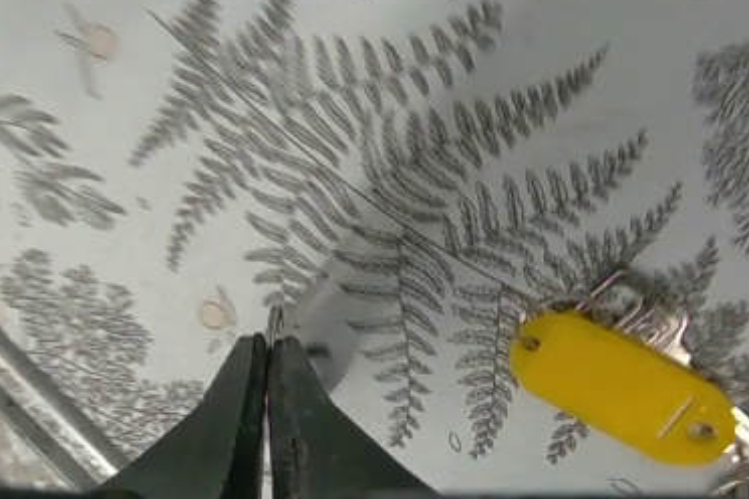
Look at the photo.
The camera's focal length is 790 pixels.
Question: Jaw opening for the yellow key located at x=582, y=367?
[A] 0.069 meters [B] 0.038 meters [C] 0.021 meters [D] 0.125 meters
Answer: [C] 0.021 meters

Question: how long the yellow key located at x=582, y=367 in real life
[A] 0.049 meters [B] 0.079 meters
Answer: [A] 0.049 meters

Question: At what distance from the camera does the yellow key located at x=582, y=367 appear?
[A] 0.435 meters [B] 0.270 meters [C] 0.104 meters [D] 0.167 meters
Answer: [D] 0.167 meters

